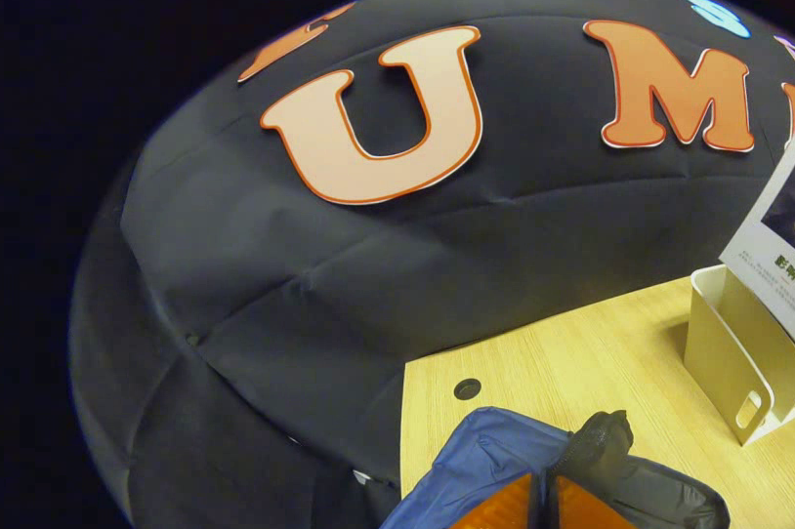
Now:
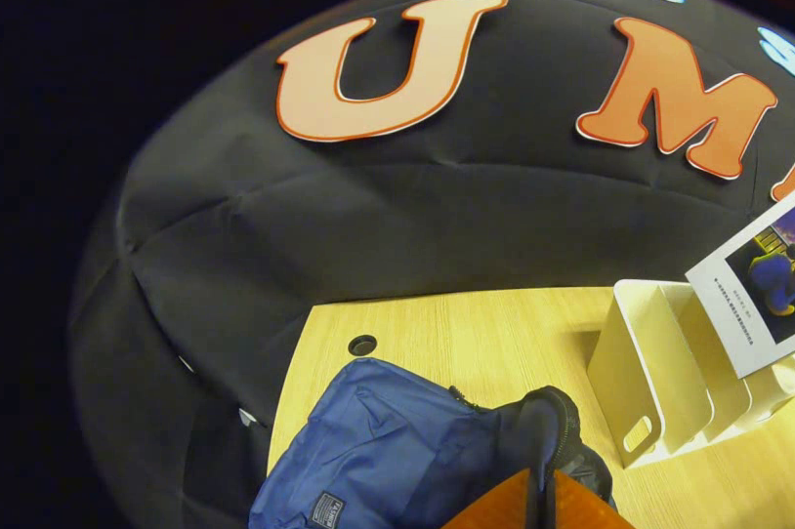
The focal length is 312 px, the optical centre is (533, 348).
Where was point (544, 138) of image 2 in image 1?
[579, 156]
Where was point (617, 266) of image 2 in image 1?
[683, 259]
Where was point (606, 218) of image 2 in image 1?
[658, 217]
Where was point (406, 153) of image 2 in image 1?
[458, 199]
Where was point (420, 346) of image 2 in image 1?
[522, 378]
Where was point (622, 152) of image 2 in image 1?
[651, 152]
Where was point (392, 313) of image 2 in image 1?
[485, 353]
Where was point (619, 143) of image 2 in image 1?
[646, 145]
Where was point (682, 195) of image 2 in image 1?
[716, 178]
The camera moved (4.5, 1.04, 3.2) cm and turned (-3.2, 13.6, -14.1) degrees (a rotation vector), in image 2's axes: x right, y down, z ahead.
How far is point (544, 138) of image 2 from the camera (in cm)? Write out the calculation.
In image 1: (579, 156)
Lens distortion: too large to triangulate
Depth ≈ 37.7 cm
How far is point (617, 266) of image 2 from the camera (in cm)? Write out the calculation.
In image 1: (683, 259)
Lens distortion: too large to triangulate
Depth ≈ 66.6 cm
